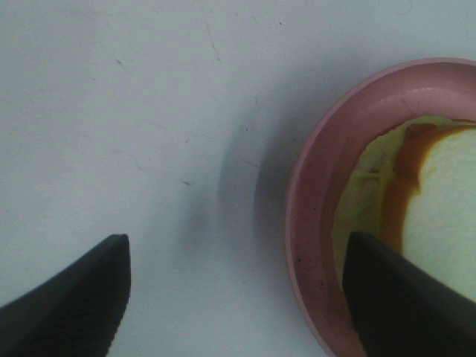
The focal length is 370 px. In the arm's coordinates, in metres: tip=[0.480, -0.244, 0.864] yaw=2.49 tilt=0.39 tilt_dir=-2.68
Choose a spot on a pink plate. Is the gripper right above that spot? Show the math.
Pink plate: pixel (433, 85)
Going straight down, the gripper lands at: (201, 210)
Offset right in the picture: about 0.146 m
Offset up in the picture: about 0.079 m
Picture right, in the arm's axes = (cos(yaw), sin(yaw)) = (cos(2.49), sin(2.49)) = (-0.795, 0.606)
Picture up, in the arm's axes = (-sin(yaw), cos(yaw)) = (-0.606, -0.795)
Move = offset right * picture right + offset up * picture up = 0.146 * (-0.795, 0.606) + 0.079 * (-0.606, -0.795) = (-0.164, 0.026) m
New position = tip + move = (0.480, -0.244) + (-0.164, 0.026) = (0.316, -0.218) m
Distance to move = sqrt((-0.164)^2 + 0.026^2) = 0.166 m
Lined up (within 0.02 m)? 0.166 >= 0.02, so no
